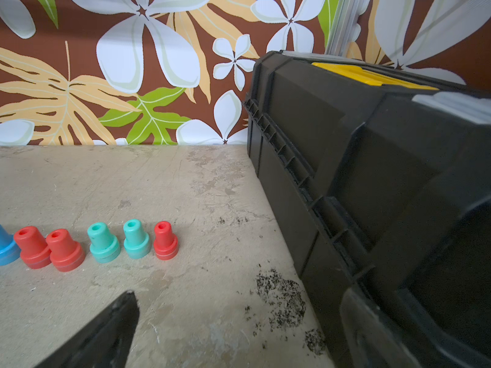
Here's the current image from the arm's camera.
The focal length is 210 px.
Going 9 cm along the direction the fingers point: short of the black toolbox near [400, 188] still?
Options: No | Yes
Answer: No
Along the gripper frame's vertical axis, how far is the black toolbox from where the gripper points?
Options: up by 3.7 cm | down by 3.7 cm
Answer: up by 3.7 cm
Do I correct left or right to get aligned with the black toolbox?
Options: left | right
Answer: right
